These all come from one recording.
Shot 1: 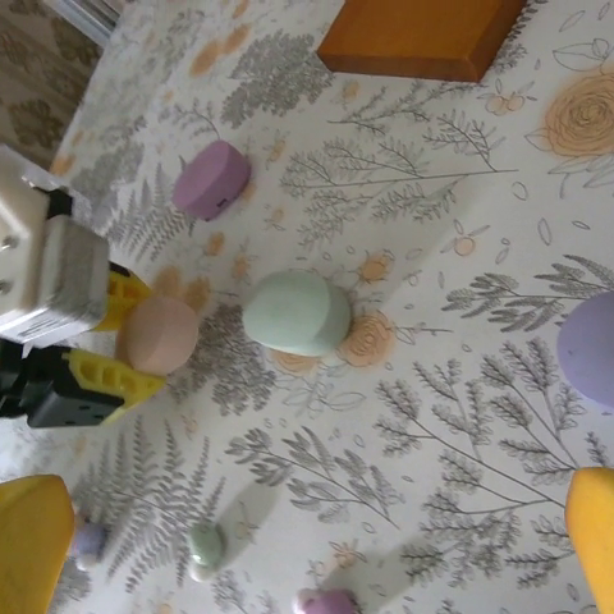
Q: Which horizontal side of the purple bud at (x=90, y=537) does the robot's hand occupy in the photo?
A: right
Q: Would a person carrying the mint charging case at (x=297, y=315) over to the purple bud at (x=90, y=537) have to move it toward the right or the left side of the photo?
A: left
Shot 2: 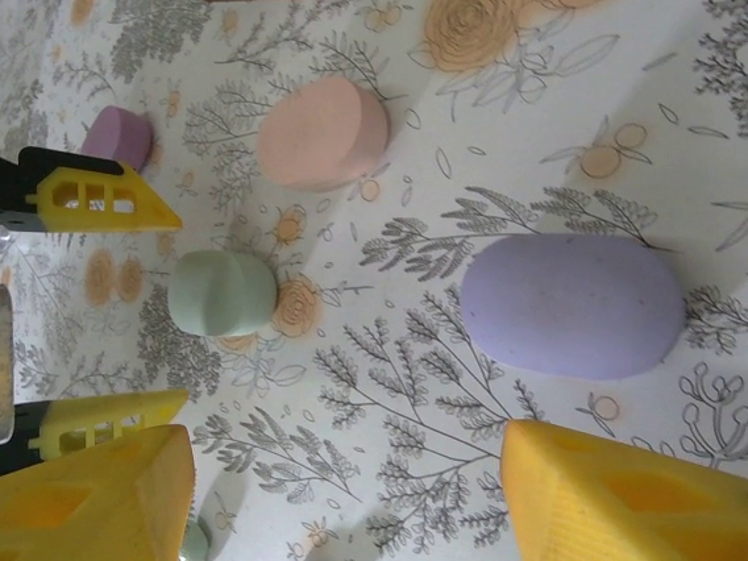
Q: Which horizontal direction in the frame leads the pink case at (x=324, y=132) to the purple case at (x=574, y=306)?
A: right
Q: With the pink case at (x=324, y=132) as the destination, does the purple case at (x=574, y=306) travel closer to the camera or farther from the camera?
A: farther
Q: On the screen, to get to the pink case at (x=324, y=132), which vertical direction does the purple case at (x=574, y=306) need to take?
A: up
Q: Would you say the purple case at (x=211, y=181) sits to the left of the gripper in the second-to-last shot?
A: yes
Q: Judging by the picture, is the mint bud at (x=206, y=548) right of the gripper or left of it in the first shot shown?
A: left
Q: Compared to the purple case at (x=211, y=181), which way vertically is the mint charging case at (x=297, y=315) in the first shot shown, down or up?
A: down
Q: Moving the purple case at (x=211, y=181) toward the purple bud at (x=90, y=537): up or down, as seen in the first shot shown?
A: down
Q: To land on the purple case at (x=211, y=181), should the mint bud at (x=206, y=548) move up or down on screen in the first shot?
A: up
